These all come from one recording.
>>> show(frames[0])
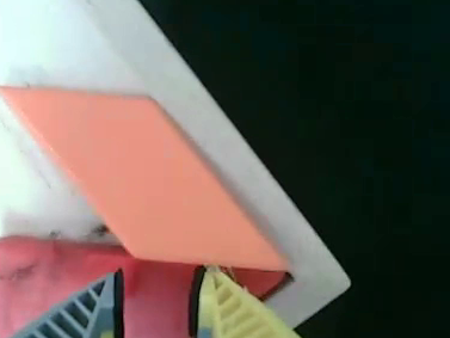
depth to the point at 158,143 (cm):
12
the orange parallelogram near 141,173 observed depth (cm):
12
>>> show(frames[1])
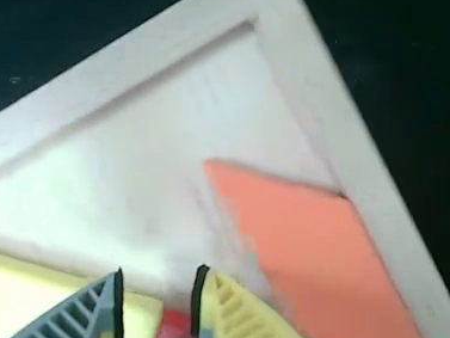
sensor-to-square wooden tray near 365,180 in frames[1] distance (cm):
13
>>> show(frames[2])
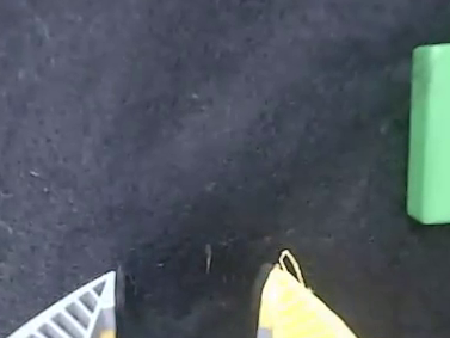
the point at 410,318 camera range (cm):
13
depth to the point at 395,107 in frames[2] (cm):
12
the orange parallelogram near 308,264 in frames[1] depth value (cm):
13
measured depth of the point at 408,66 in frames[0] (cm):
13
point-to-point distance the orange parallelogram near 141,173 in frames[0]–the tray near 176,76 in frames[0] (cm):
2
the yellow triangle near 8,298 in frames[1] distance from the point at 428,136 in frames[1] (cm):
11
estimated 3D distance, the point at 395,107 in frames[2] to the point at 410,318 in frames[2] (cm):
5
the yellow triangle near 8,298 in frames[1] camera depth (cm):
13
